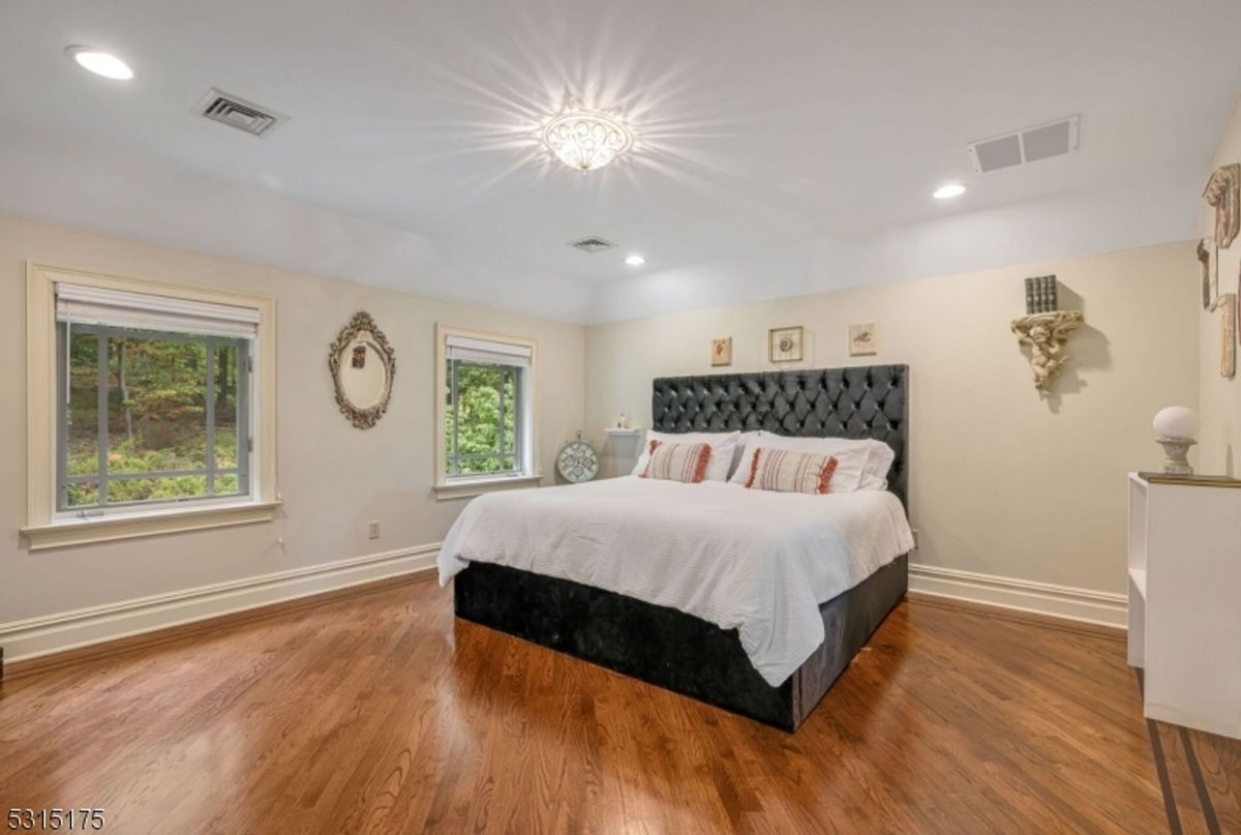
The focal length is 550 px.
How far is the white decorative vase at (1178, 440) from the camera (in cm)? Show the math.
Endpoints: (1175, 405), (1175, 475)
True span ≈ 27.9 cm
Apparent span = 475 - 405 = 70 px
Distance from the camera = focal length · true span / apparent span = 550 · 27.9 / 70 = 219.2 cm
